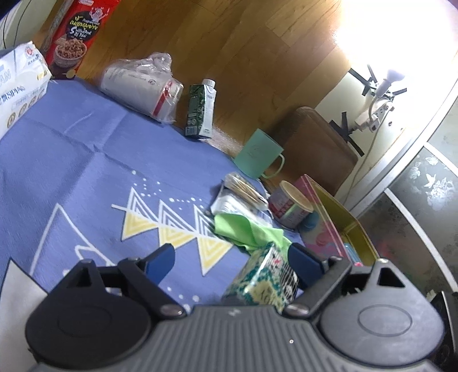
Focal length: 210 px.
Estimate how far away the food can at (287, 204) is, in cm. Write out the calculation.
Actual size ≈ 7.6 cm
Edge pixels: (274, 191), (302, 219)
Size in the image = √((302 - 274)² + (219 - 191)²) = 40 px
Distance = focal length · actual size / size in the image = 210 · 7.6 / 40 = 39.9 cm
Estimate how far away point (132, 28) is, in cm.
31.7
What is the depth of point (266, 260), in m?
0.152
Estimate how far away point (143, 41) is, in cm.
34.7
